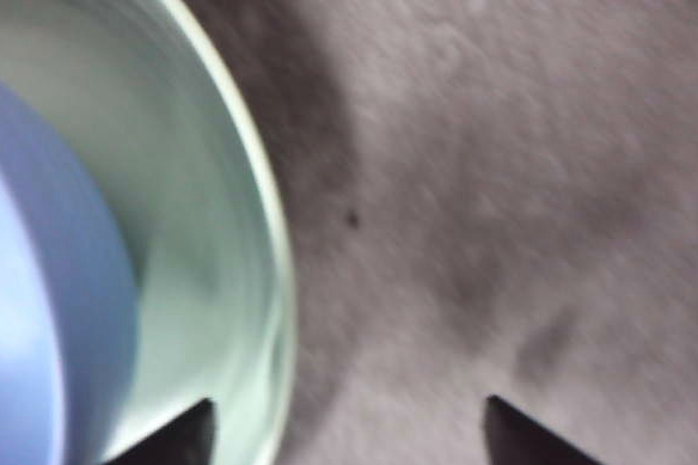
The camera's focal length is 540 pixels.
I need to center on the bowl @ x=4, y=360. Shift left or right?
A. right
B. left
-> B.
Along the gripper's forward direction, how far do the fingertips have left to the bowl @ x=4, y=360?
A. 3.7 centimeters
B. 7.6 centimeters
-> A.
